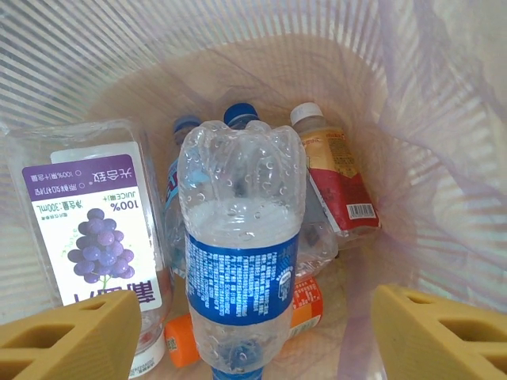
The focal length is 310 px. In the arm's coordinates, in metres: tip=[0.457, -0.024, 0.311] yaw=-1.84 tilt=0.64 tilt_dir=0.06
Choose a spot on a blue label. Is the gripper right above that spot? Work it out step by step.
Blue label: at (242, 254)
Going straight down, the gripper lands at: (275, 280)
Error right in the picture ≈ -0.013 m
Error up in the picture ≈ 0.012 m
Picture right, in the arm's axes = (cos(yaw), sin(yaw)) = (cos(-1.84), sin(-1.84)) = (-0.266, -0.964)
Picture up, in the arm's axes = (-sin(yaw), cos(yaw)) = (0.964, -0.266)
Move = error right × picture right + error up × picture up = -0.013 × (-0.266, -0.964) + 0.012 × (0.964, -0.266) = (0.015, 0.009) m
New position = tip + move = (0.457, -0.024) + (0.015, 0.009) = (0.472, -0.015) m
Distance to move = √(0.015² + 0.009²) = 0.017 m
Lined up (within 0.02 m)? 0.017 < 0.02, so yes
